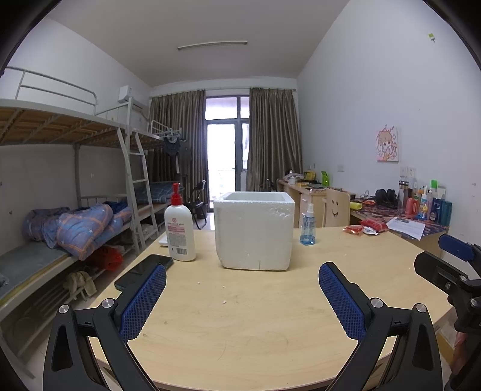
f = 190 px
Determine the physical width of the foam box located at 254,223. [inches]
6.7 inches.
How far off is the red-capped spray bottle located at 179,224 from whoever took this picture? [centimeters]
43.6 centimeters.
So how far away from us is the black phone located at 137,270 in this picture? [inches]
14.7 inches.
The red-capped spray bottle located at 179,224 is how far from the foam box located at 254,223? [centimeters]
18.5 centimeters.
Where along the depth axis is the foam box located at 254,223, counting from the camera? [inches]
15.5 inches.
